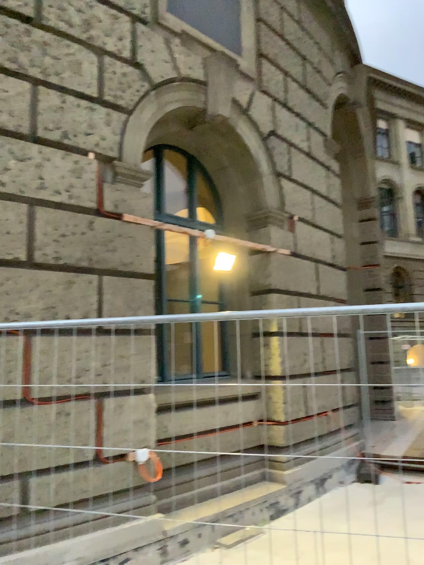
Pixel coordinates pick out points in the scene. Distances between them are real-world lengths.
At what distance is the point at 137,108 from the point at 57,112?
0.83 meters

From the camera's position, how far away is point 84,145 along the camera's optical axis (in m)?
4.05

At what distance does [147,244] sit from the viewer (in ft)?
14.2

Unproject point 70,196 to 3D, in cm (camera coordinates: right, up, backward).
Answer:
(-115, 66, -387)

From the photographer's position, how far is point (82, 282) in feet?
12.6

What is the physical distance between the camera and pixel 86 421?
359 centimetres

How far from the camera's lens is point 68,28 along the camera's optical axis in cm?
407

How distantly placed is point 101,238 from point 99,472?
186 centimetres

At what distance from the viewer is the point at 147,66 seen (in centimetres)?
463

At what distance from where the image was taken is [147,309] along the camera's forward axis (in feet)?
14.2

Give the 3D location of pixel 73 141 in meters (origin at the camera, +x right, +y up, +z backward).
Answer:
(-1.17, 1.15, -3.98)

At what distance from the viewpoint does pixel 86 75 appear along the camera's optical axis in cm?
414

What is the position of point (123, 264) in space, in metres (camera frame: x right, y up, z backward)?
(-0.77, 0.10, -4.12)

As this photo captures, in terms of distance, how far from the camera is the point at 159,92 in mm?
4699

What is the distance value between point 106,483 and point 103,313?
4.31 ft

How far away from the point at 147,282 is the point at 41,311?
1044 mm
